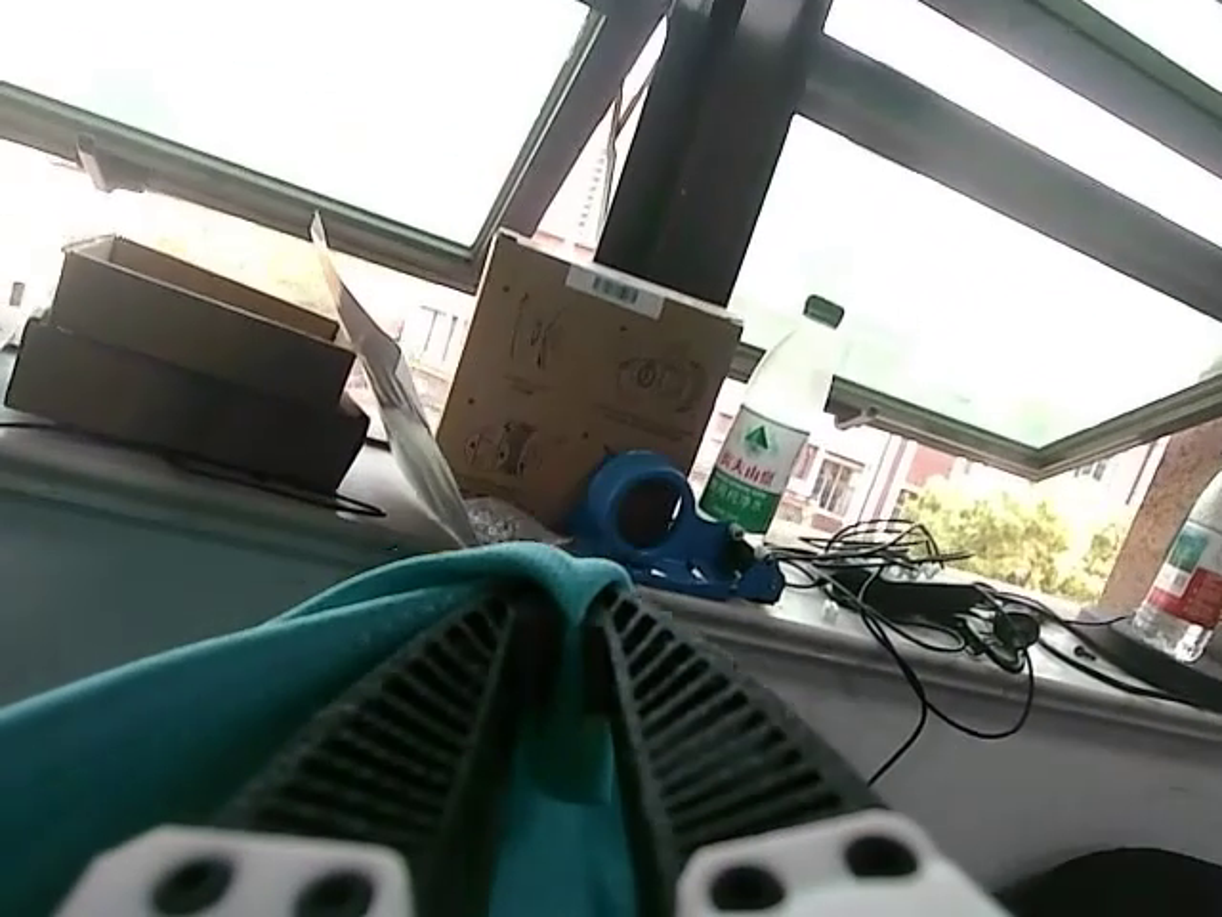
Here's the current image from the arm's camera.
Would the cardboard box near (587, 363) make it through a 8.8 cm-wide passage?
Nope.
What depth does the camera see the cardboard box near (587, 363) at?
Approximately 67.9 cm.
